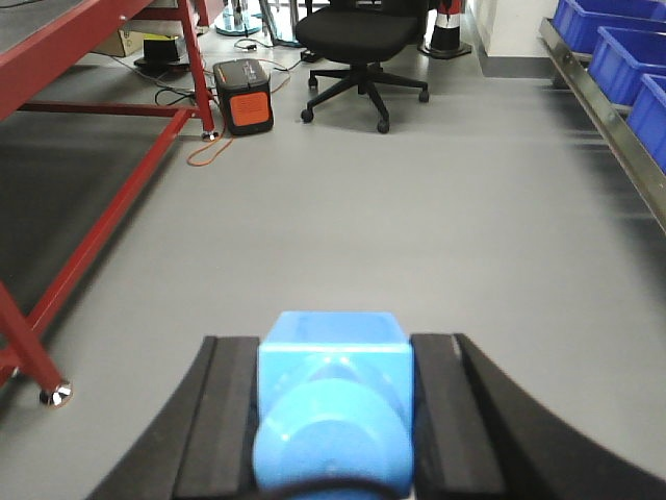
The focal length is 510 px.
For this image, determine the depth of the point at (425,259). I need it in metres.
I'd say 1.70 m.
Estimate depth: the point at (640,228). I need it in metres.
1.80 m or so.
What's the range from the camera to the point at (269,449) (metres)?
Estimated at 0.09 m.
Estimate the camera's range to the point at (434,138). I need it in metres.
Roughly 2.29 m from the viewpoint.
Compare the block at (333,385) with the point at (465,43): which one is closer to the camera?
the block at (333,385)
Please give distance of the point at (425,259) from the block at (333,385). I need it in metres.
I get 1.64 m.
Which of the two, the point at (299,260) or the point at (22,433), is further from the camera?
The point at (299,260) is the more distant one.
